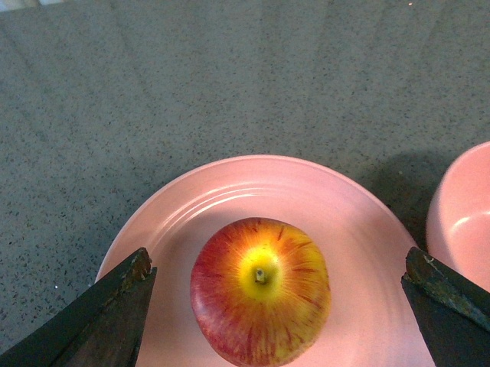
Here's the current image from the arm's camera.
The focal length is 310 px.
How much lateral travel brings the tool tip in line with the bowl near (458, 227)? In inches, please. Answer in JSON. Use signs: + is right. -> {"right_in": 5.7}
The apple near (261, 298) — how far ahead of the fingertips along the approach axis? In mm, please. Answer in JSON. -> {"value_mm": 14}
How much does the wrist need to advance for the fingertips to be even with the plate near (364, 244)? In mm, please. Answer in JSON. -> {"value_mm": 79}
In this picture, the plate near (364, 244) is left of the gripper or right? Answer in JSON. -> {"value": "right"}
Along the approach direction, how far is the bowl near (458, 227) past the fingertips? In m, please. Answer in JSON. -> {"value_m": 0.098}
